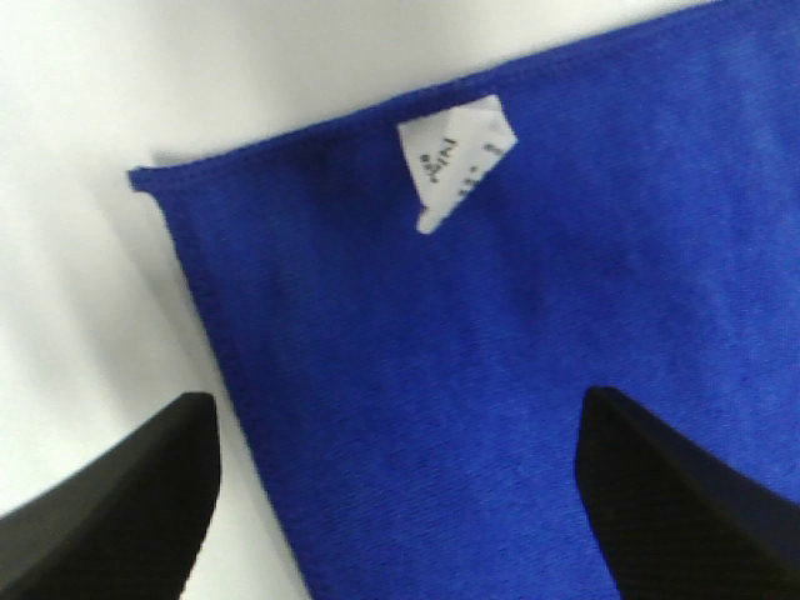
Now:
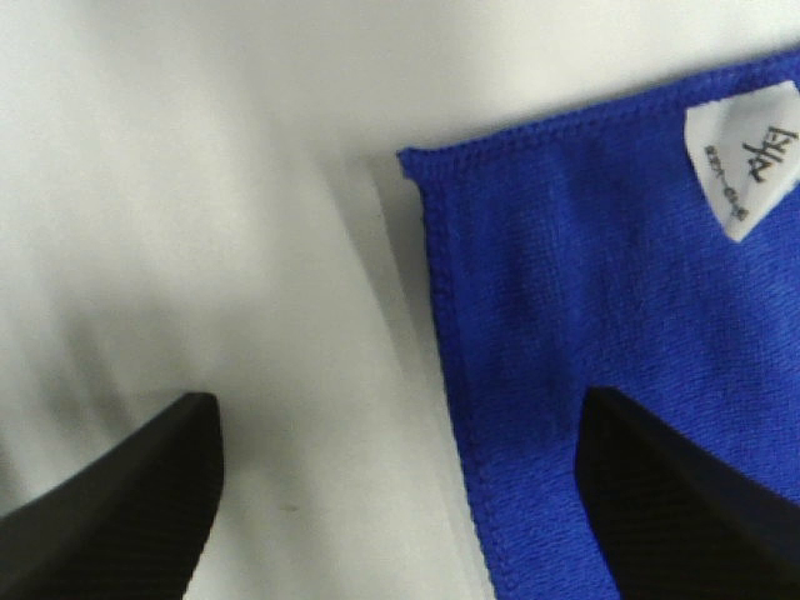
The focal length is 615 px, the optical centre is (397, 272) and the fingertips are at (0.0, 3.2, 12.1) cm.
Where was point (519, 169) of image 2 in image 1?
[260, 180]
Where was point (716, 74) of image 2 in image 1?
[420, 93]
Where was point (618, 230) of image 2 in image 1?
[359, 229]
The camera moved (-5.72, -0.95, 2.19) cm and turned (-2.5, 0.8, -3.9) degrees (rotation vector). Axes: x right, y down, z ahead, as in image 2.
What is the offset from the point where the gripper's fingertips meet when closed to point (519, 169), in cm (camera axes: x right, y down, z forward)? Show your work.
Match in image 1: (260, 180)
Lens distortion: small
Without the rotation = (260, 180) rotated by (2.5, -0.8, 3.9) degrees = (257, 143)
Shift in x = 257 - 519 = -262 px
Pixels from centre = 257 - 397 = -140 px
Depth = (focal length * move right - pixels from centre * move ahead) / shift = (615 * (-5.72) - (-140) * 2.19) / (-262) = (-3517.8 - (-306.6)) / (-262) = -3211.2 / (-262) = 12.3 cm
Right of the camera = (x - centre x) * depth / focal length = (519 - 397) * 12.3 / 615 = 2.4 cm
Down from the camera = (y - centre y) * depth / focal length = (169 - 272) * 12.3 / 615 = -2.1 cm
From the fingertips = (right, down, depth) - fingertips = (2.4, -2.1, 12.3) - (0.0, 3.2, 12.1) = (2.4, -5.3, 0.2) cm
Between the fingers? no
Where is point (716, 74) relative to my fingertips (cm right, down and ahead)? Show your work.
Match in image 1: (420, 93)
Lens distortion: small
Without the rotation = (420, 93) rotated by (2.5, -0.8, 3.9) degrees = (425, 65)
Shift in x = 425 - 716 = -291 px
Pixels from centre = 425 - 397 = 28 px
Depth = (focal length * move right - pixels from centre * move ahead) / shift = (615 * (-5.72) - 28 * 2.19) / (-291) = (-3517.8 - 61.32) / (-291) = -3579.12 / (-291) = 12.3 cm
Right of the camera = (x - centre x) * depth / focal length = (716 - 397) * 12.3 / 615 = 6.4 cm
Down from the camera = (y - centre y) * depth / focal length = (74 - 272) * 12.3 / 615 = -4.0 cm
From the fingertips = (right, down, depth) - fingertips = (6.4, -4.0, 12.3) - (0.0, 3.2, 12.1) = (6.4, -7.2, 0.2) cm
Between the fingers? no
